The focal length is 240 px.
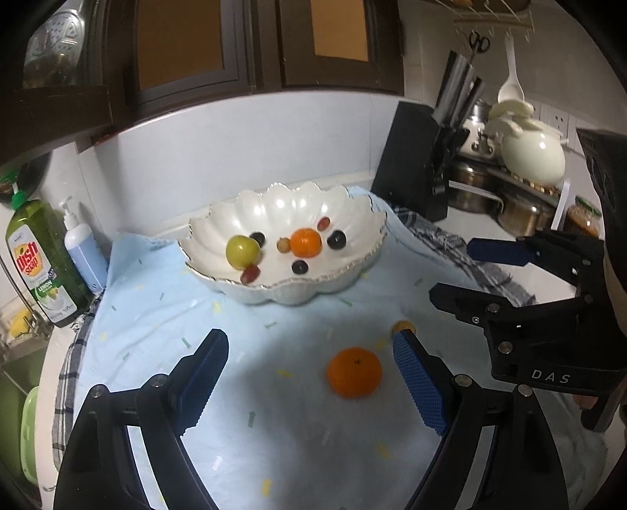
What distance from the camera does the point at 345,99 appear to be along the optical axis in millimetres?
399

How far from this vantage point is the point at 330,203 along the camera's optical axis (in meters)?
0.405

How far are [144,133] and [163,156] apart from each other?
0.057m

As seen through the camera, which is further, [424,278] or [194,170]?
[194,170]

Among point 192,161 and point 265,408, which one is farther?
point 192,161

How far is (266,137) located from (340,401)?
0.416 metres

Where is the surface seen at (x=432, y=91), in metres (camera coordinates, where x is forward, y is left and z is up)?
(0.450, -0.322, 0.463)

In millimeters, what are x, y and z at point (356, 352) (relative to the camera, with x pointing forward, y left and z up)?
(188, -37, -71)

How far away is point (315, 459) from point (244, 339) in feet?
0.467

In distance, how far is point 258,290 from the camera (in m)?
0.221

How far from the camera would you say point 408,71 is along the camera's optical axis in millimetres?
451

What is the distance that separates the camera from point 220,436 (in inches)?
6.16

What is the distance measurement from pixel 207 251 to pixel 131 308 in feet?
0.489

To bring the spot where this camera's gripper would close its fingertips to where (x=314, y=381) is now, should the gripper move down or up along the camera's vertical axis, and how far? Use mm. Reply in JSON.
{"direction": "down", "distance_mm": 68}

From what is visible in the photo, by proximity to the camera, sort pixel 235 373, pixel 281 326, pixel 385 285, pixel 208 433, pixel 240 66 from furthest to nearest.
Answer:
1. pixel 240 66
2. pixel 385 285
3. pixel 281 326
4. pixel 235 373
5. pixel 208 433

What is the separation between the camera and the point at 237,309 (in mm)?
275

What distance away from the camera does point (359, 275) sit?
30.8 cm

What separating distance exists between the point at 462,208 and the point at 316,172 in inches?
13.69

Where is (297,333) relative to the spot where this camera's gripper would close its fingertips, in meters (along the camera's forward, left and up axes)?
(0.115, 0.014, -0.035)

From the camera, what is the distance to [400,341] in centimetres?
10.5

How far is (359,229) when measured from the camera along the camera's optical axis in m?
0.344

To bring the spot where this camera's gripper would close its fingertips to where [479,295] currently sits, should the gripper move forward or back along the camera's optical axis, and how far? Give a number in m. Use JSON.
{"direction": "back", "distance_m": 0.022}

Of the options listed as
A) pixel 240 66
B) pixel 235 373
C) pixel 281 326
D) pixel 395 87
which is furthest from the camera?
pixel 395 87

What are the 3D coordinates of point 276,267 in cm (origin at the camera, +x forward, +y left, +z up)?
(32.9, 4.7, -0.1)

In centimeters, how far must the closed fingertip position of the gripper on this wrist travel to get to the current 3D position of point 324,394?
9.7

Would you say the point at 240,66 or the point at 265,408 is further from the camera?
the point at 240,66

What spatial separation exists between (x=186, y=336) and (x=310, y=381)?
0.496 feet
